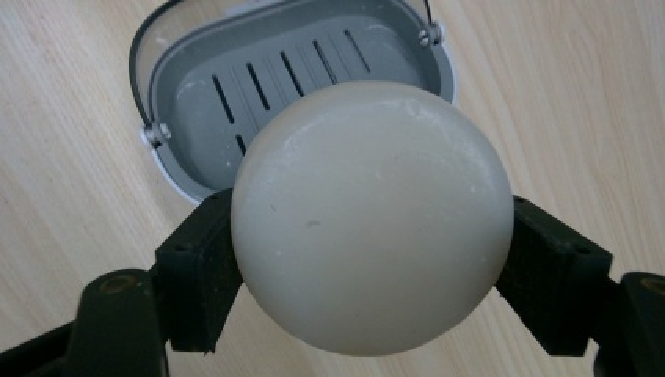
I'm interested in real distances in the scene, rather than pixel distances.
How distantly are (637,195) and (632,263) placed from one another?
0.160ft

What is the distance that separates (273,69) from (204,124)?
0.128ft

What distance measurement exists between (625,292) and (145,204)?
18.4 cm

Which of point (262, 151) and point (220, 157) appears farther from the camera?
point (220, 157)

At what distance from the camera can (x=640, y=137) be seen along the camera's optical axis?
0.23 metres

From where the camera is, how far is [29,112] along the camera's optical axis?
15.7 cm

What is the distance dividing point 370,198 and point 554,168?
0.20 metres

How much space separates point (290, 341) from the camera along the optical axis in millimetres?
193

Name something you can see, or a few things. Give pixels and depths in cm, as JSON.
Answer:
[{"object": "round off-white soap bar", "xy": [370, 214], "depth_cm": 7.3}, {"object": "grey slotted soap dish", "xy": [234, 87], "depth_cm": 14.9}]

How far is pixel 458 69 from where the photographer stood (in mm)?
200

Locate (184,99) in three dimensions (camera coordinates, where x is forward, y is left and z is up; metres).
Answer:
(0.145, 0.063, 0.038)

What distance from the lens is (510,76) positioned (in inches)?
8.16

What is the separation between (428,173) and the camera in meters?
0.07

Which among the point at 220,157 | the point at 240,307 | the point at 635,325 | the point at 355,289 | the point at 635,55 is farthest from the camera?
the point at 635,55

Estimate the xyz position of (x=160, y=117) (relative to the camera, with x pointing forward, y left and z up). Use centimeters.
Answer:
(13.2, 6.6, 2.8)

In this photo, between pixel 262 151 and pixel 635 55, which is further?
pixel 635 55

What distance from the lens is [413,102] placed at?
70 mm

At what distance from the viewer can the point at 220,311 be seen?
76mm
